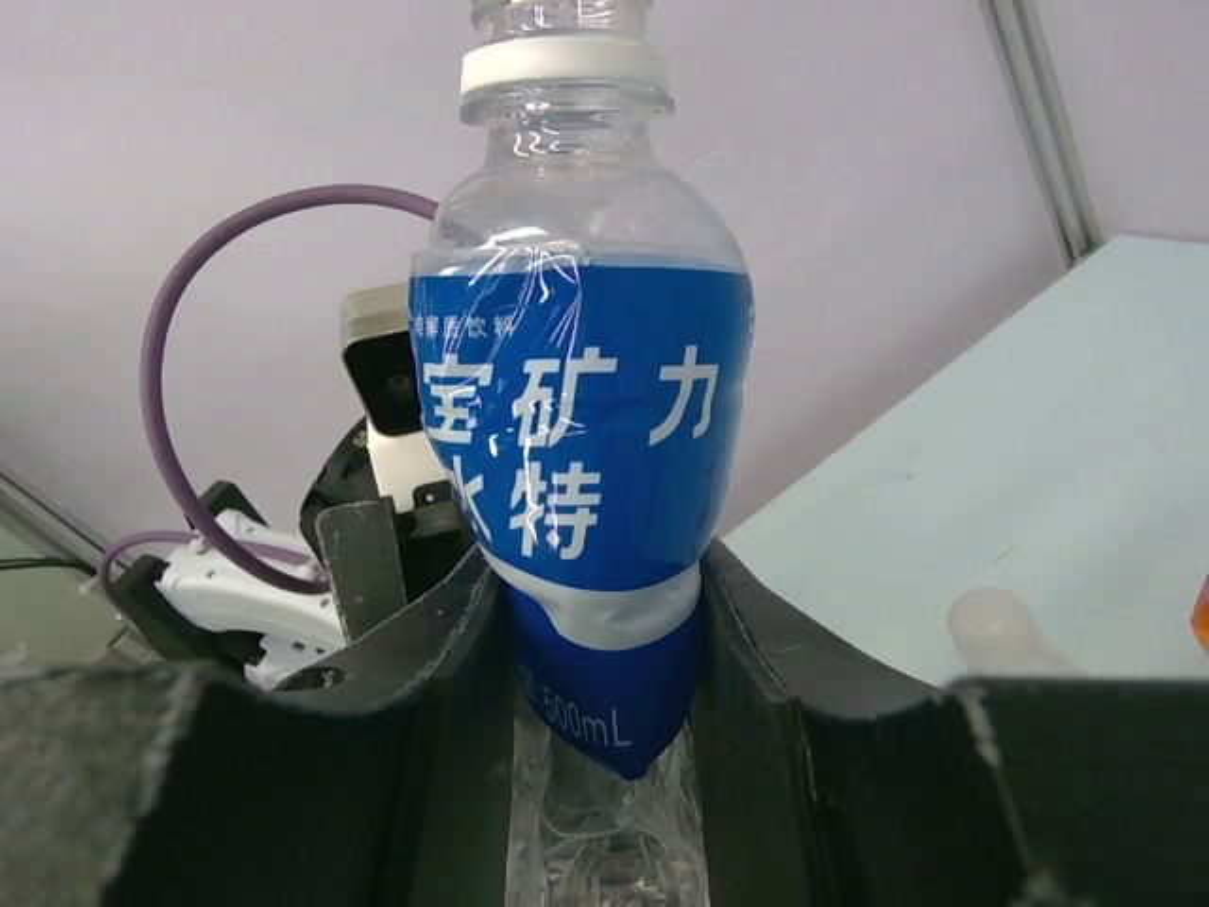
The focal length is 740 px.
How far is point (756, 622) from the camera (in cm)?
9.4
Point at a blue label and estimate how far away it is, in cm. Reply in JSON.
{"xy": [580, 395], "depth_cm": 9.6}
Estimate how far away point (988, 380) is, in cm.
75.1
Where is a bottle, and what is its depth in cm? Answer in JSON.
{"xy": [580, 288], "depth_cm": 9.2}
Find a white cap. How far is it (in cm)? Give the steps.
Location: (543, 57)
Opposite edges: (463, 66), (663, 62)
Apparent size = √((663 - 463)² + (66 - 62)²) = 200 px
Actual size ≈ 2.8 cm
Distance = focal length · actual size / apparent size = 740 · 2.8 / 200 = 10.4 cm
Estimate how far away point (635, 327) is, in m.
0.095
